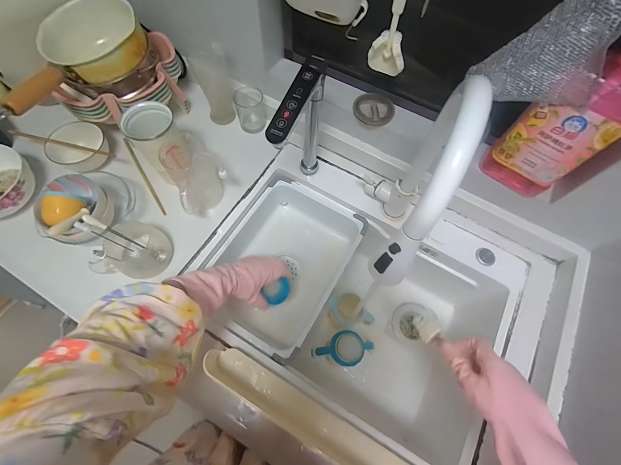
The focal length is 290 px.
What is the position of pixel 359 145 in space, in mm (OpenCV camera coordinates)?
(110, -193, 654)

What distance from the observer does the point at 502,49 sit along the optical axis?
0.431 metres

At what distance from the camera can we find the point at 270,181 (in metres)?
0.688

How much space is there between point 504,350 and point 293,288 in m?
0.436

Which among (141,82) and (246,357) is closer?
(246,357)

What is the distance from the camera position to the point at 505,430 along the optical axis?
318 mm

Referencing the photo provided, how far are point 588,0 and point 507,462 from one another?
528mm

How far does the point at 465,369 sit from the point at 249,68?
26.48 inches

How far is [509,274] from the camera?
1.976 feet

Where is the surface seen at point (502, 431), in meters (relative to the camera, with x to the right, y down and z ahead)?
(0.210, 0.217, 0.320)

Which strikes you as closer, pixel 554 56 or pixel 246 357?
pixel 554 56

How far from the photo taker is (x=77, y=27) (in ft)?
1.945

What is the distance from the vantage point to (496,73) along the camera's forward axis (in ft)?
1.390

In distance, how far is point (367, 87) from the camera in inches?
23.90

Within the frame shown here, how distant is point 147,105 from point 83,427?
0.507m

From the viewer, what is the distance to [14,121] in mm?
646

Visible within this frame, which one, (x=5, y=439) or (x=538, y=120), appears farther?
(x=538, y=120)

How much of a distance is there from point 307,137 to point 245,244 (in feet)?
0.934

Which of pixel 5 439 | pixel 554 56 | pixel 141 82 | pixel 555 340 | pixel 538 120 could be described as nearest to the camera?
pixel 5 439

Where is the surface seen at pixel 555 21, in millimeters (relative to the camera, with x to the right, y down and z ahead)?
(311, -268, 372)

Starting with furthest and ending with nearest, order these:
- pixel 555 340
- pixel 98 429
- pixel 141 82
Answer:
pixel 141 82 → pixel 555 340 → pixel 98 429

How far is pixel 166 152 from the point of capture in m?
0.539

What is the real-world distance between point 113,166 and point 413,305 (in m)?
0.812
